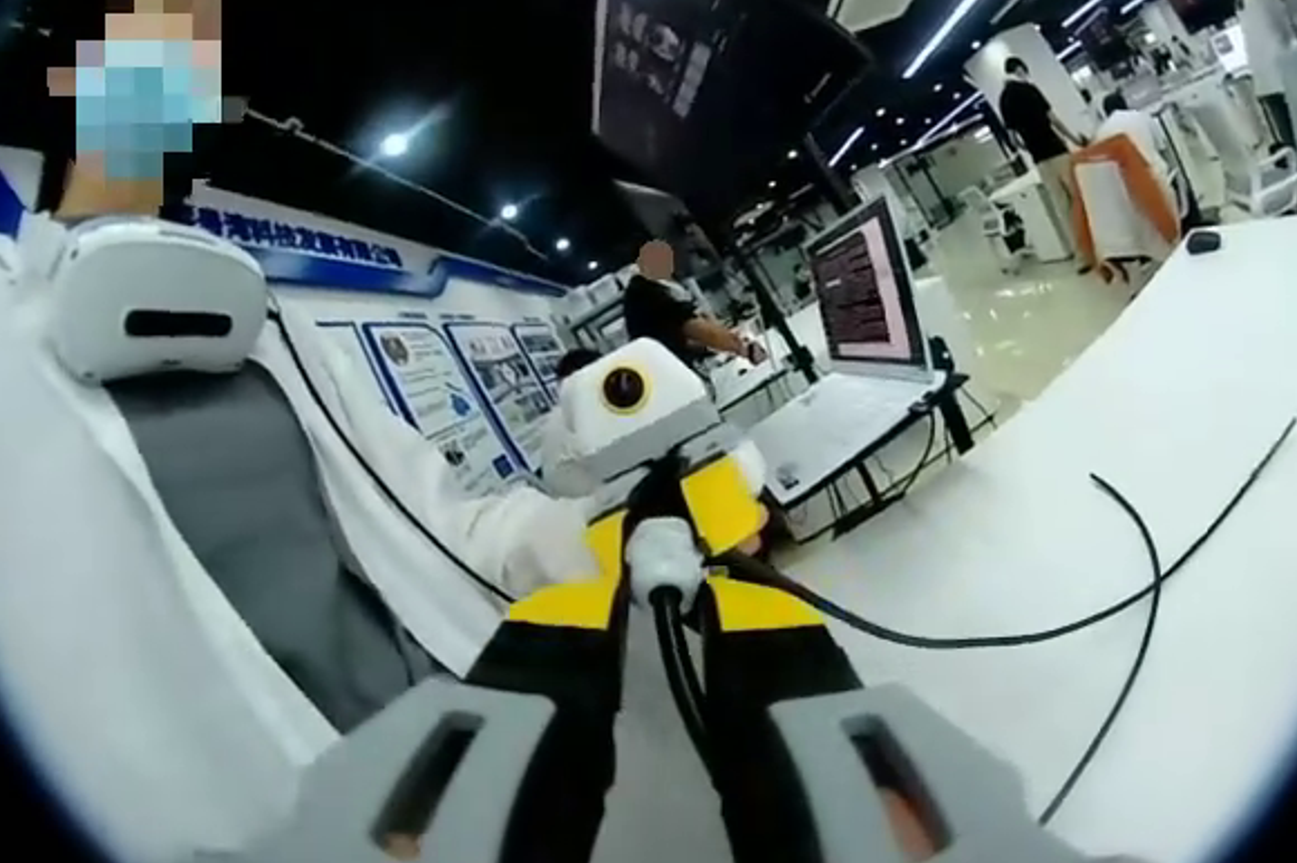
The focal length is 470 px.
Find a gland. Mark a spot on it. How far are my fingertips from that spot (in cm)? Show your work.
Where the fingertips would meet: pixel (684, 585), depth ~ 12.5 cm
Gland: pixel (665, 560), depth ~ 11.3 cm
Forward = object depth - fingertip depth = 11.3 - 12.5 = -1.2 cm
Right of the fingertips ~ -0.5 cm
Down from the fingertips ~ -1.4 cm
Distance = sqrt(forward**2 + right**2 + down**2) = sqrt((-1.2)**2 + (-0.5)**2 + (-1.4)**2) = 1.9 cm
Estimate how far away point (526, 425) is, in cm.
301.2
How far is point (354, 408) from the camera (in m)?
0.32
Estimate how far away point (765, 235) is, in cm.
439.0
